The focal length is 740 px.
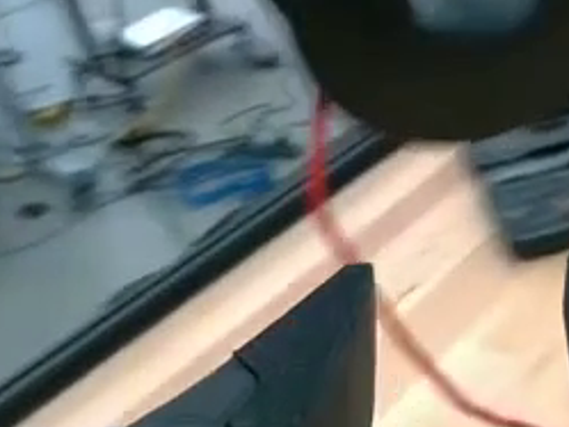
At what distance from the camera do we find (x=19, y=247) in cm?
228.7

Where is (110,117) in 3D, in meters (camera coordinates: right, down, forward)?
(-0.632, -0.362, 2.875)

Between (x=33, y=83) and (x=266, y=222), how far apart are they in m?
3.035

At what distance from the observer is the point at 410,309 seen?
44.8cm

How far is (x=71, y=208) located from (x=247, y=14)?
1398 mm

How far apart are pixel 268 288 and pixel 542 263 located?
181mm

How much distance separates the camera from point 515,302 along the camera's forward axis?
0.423 m

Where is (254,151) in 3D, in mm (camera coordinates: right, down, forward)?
(-83, -192, 2325)

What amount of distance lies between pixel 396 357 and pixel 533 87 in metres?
0.291

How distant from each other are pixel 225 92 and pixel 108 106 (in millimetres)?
489

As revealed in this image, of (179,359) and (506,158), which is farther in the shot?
(506,158)

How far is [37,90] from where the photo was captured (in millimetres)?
3262

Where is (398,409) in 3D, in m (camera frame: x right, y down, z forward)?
(0.061, 0.103, 0.389)

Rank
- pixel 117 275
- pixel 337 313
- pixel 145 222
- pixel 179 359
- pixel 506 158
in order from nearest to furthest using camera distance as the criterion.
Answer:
pixel 337 313
pixel 179 359
pixel 506 158
pixel 117 275
pixel 145 222

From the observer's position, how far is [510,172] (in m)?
0.495

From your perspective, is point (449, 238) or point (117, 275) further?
point (117, 275)

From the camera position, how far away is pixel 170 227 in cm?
210.5

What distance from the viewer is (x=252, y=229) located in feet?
1.791

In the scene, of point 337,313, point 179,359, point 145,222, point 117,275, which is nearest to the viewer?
point 337,313

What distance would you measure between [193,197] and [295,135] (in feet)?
1.236

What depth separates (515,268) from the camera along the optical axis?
44.7 centimetres

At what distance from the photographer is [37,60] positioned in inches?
139.03
